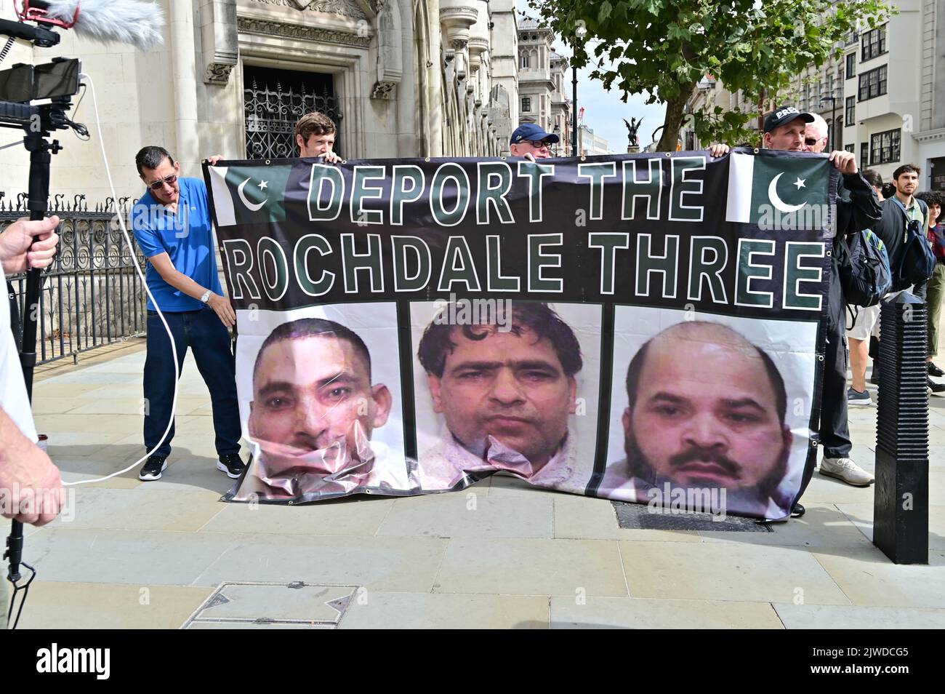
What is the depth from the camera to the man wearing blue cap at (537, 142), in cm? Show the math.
Edge pixels: (509, 140), (559, 140)
True size parallel to the image plane ≈ 36.8 cm
Size in the image = 559 - 509 = 50 px
Focal length ≈ 850 px
Depth = focal length * true size / size in the image = 850 * 36.8 / 50 = 625.6 cm
